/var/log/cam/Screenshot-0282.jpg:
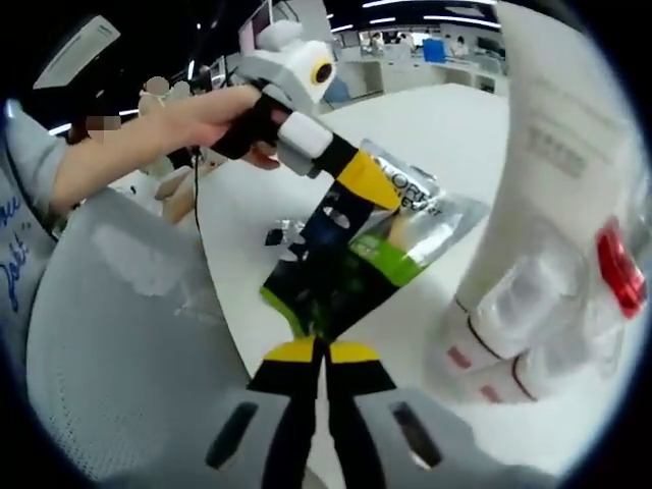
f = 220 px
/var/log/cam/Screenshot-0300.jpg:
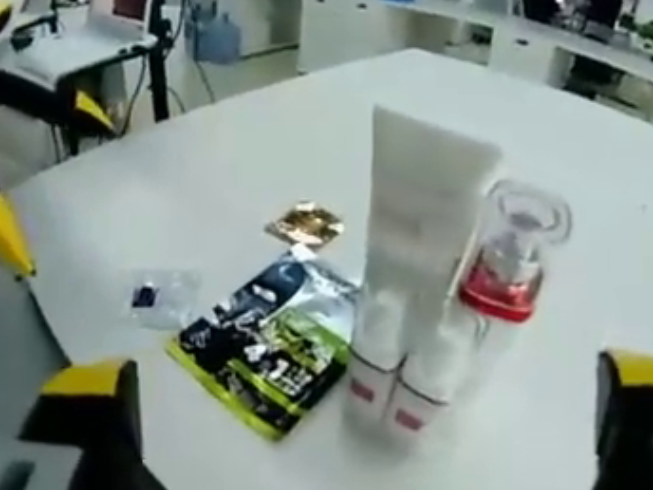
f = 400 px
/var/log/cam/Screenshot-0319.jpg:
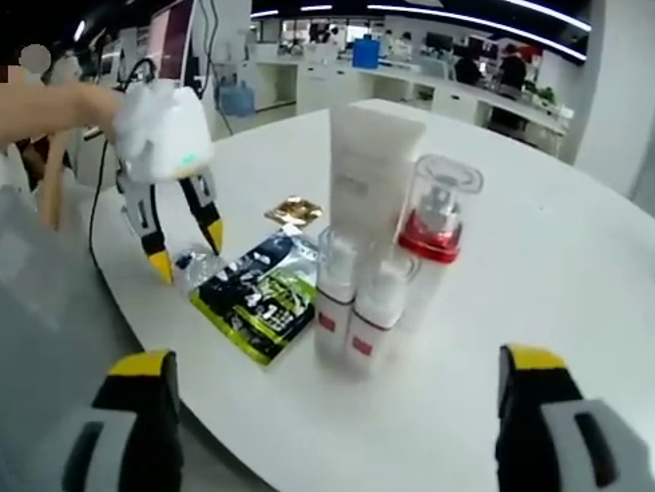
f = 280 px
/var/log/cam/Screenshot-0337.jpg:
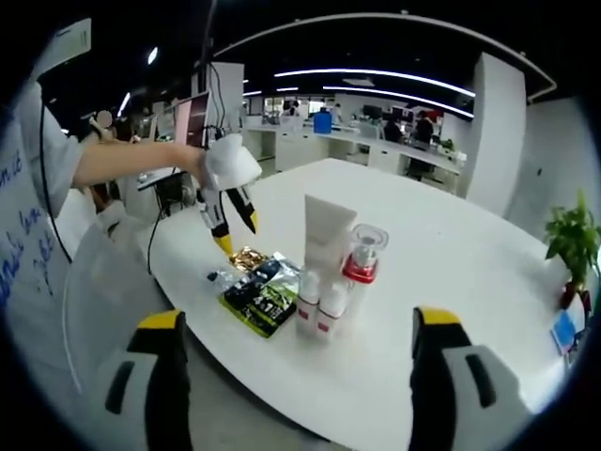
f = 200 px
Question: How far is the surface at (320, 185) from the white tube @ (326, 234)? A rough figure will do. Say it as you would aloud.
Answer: Five hundred eighty-eight millimetres.

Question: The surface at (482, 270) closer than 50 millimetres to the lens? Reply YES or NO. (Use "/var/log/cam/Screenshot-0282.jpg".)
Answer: NO.

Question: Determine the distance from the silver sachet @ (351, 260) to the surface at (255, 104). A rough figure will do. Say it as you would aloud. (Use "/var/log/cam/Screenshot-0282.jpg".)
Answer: One hundred thirty-six millimetres.

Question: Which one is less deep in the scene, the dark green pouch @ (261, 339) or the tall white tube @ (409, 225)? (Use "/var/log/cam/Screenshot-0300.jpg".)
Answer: The tall white tube.

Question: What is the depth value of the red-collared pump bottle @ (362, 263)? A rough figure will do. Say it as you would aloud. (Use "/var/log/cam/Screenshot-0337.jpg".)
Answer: One hundred ninety-five millimetres.

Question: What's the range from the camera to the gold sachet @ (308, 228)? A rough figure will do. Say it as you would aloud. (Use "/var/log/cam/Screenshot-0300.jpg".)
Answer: Three hundred ninety-eight millimetres.

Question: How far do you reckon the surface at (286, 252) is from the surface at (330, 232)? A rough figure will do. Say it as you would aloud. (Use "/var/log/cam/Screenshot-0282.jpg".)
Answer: Forty-three millimetres.

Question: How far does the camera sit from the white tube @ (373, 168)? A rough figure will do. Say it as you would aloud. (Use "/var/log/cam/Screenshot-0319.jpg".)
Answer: One hundred fifty-three millimetres.

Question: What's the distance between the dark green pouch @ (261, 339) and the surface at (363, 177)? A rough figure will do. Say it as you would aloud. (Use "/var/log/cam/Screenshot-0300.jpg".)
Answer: Two hundred sixty-three millimetres.

